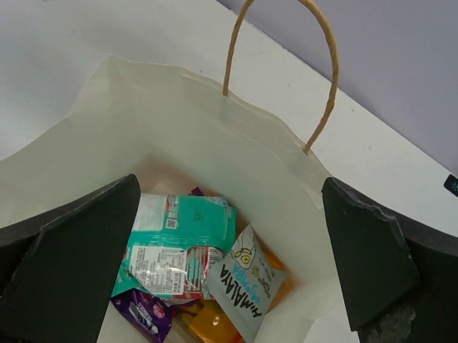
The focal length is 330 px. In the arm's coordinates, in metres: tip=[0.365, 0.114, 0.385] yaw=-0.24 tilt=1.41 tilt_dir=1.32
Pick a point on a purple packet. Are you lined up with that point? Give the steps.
Purple packet: at (145, 311)
Going straight down, the gripper lands at: (212, 270)
Offset right in the picture ≈ -0.070 m
Offset up in the picture ≈ -0.041 m
Picture right, in the arm's axes = (cos(yaw), sin(yaw)) = (cos(-0.24), sin(-0.24)) = (0.971, -0.238)
Picture up, in the arm's axes = (-sin(yaw), cos(yaw)) = (0.238, 0.971)
Move = offset right · picture right + offset up · picture up = -0.070 · (0.971, -0.238) + (-0.041) · (0.238, 0.971) = (-0.078, -0.023) m
Target = tip + move = (0.365, 0.114) + (-0.078, -0.023) = (0.287, 0.091) m
Distance to move = √((-0.078)² + (-0.023)²) = 0.081 m
Lined up (within 0.02 m)? 0.081 ≥ 0.02, so no
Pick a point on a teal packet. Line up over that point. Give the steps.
Teal packet: at (182, 234)
Going straight down, the gripper lands at: (212, 270)
Offset right in the picture ≈ -0.037 m
Offset up in the picture ≈ 0.041 m
Picture right, in the arm's axes = (cos(yaw), sin(yaw)) = (cos(-0.24), sin(-0.24)) = (0.971, -0.238)
Picture up, in the arm's axes = (-sin(yaw), cos(yaw)) = (0.238, 0.971)
Move = offset right · picture right + offset up · picture up = -0.037 · (0.971, -0.238) + 0.041 · (0.238, 0.971) = (-0.026, 0.049) m
Target = tip + move = (0.365, 0.114) + (-0.026, 0.049) = (0.339, 0.163) m
Distance to move = √((-0.026)² + 0.049²) = 0.055 m
Already lined up (within 0.02 m)? 0.055 ≥ 0.02, so no
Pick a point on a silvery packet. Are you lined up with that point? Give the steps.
Silvery packet: at (243, 282)
Going straight down, the gripper lands at: (212, 270)
Offset right in the picture ≈ 0.036 m
Offset up in the picture ≈ -0.009 m
Picture right, in the arm's axes = (cos(yaw), sin(yaw)) = (cos(-0.24), sin(-0.24)) = (0.971, -0.238)
Picture up, in the arm's axes = (-sin(yaw), cos(yaw)) = (0.238, 0.971)
Move = offset right · picture right + offset up · picture up = 0.036 · (0.971, -0.238) + (-0.009) · (0.238, 0.971) = (0.033, -0.017) m
Target = tip + move = (0.365, 0.114) + (0.033, -0.017) = (0.398, 0.097) m
Distance to move = √(0.033² + (-0.017)²) = 0.037 m
Lined up (within 0.02 m)? 0.037 ≥ 0.02, so no
